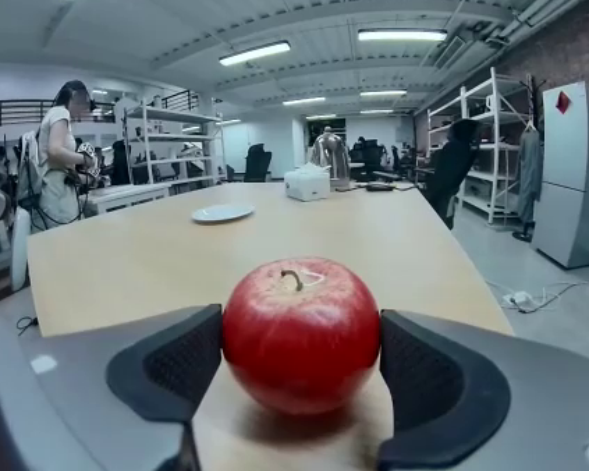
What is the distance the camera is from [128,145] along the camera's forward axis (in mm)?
2723

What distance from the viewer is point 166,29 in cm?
182.0

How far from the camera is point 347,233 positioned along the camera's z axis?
0.341m

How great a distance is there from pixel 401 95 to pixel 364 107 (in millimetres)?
983

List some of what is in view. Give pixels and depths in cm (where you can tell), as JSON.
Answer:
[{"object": "white plate", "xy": [220, 213]}, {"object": "person", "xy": [66, 144]}, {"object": "white box", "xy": [308, 186], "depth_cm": 57.5}, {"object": "red apple", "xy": [301, 336], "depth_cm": 7.4}]

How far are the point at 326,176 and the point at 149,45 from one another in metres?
3.811

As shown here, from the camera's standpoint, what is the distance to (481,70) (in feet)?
7.270

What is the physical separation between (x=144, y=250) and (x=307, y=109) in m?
5.387

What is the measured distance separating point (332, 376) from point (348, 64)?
4.885 metres

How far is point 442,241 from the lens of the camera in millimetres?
274

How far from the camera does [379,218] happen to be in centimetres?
40.4

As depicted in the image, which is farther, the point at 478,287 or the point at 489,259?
the point at 489,259

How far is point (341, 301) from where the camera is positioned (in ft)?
0.266

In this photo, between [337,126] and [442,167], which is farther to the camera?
[337,126]

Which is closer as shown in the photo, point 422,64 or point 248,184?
point 248,184

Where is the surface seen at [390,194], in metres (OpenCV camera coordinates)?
(0.306, -0.126, 0.624)

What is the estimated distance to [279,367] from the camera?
0.231ft

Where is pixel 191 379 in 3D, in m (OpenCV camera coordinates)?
(-0.038, 0.055, 0.069)
